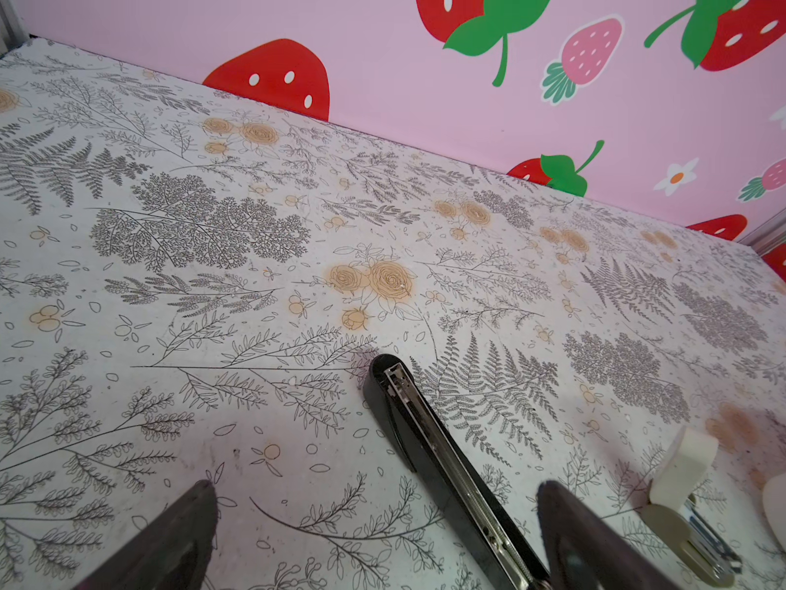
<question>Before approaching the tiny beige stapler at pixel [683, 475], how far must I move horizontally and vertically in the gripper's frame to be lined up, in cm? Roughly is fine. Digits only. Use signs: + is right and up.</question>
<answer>[+19, -9]</answer>
